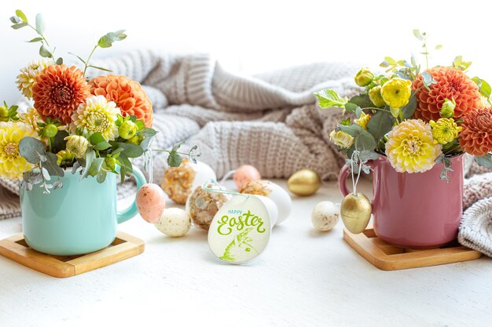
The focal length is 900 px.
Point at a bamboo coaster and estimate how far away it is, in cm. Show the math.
Location: (405, 255)
Edges: (345, 241), (477, 258)
Span in the image = √((477 - 345)² + (258 - 241)²) = 133 px
Real span ≈ 12.3 cm
Depth = focal length · real span / span in the image = 900 · 12.3 / 133 = 83.2 cm
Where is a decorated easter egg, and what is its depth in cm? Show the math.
Location: (241, 229)
Edges: (219, 259), (264, 198)
Span in the image = √((264 - 219)² + (259 - 198)²) = 76 px
Real span ≈ 7.1 cm
Depth = focal length · real span / span in the image = 900 · 7.1 / 76 = 84.1 cm
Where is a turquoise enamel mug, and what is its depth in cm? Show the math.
Location: (74, 214)
Edges: (23, 228), (145, 181)
Span in the image = √((145 - 23)² + (228 - 181)²) = 131 px
Real span ≈ 11.7 cm
Depth = focal length · real span / span in the image = 900 · 11.7 / 131 = 80.4 cm
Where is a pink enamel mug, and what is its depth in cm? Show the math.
Location: (414, 203)
Edges: (339, 184), (460, 214)
Span in the image = √((460 - 339)² + (214 - 184)²) = 125 px
Real span ≈ 11.4 cm
Depth = focal length · real span / span in the image = 900 · 11.4 / 125 = 82.1 cm
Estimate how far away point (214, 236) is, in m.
0.841
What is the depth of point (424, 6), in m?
1.163
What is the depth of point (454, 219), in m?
0.836
